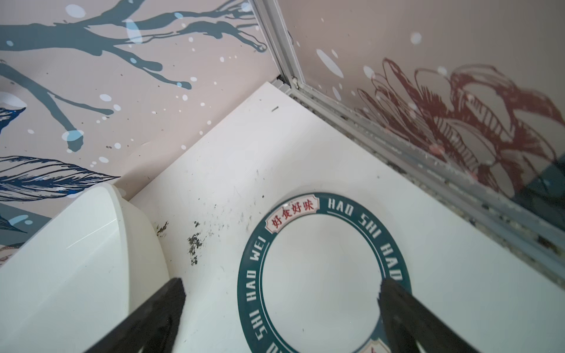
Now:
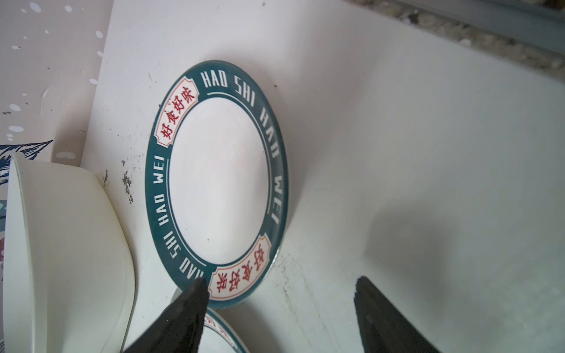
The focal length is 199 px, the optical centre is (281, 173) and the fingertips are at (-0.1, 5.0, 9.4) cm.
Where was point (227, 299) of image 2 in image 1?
out of view
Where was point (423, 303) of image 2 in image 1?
out of view
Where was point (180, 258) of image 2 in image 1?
[267, 341]
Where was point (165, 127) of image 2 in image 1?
[277, 218]
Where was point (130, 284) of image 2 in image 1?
out of view
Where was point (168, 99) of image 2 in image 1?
[290, 201]
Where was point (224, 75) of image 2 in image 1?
[351, 208]
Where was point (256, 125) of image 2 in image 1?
[373, 251]
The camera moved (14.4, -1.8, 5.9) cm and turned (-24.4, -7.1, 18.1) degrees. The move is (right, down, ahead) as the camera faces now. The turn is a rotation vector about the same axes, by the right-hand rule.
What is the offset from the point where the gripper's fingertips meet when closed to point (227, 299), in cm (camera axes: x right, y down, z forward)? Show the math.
Same point in image 1: out of view, so can't triangulate
Estimated depth: about 14.4 cm
Right of the camera: about -3.9 cm
Down from the camera: about 8.6 cm
From the fingertips = (right, down, depth) - fingertips = (-3.9, 8.6, 14.4) - (-0.1, 5.0, 9.4) = (-3.8, 3.6, 5.0) cm
Is that point where the fingertips would close? no
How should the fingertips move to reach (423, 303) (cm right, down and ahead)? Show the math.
Same point in image 1: out of view, so can't triangulate
Estimated depth: about 9.4 cm
Right of the camera: about 6.7 cm
Down from the camera: about 5.7 cm
From the fingertips = (right, down, depth) - fingertips = (6.7, 5.7, 9.4) - (-0.1, 5.0, 9.4) = (6.8, 0.7, 0.0) cm
Is that point where the fingertips would close? no
